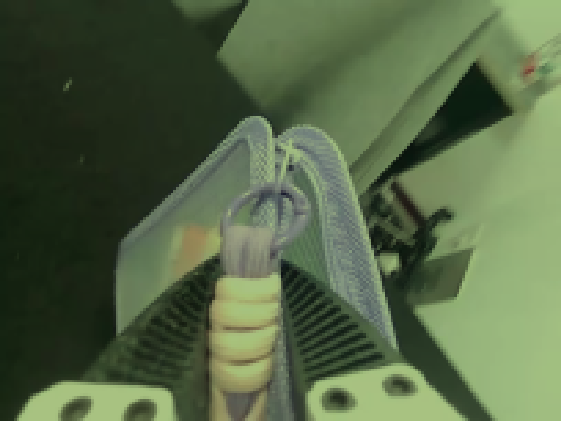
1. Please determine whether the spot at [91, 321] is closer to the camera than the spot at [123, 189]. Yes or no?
yes
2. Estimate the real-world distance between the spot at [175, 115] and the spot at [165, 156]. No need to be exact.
~5 cm
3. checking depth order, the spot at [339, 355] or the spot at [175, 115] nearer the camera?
Pretty sure it's the spot at [339, 355].
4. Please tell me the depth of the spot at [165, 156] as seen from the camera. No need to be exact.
Its depth is about 39 cm.
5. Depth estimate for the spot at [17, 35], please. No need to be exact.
It's 35 cm away.
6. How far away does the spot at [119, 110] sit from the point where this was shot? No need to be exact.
It's 38 cm away.
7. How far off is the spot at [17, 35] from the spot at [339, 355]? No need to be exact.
40 cm or so.
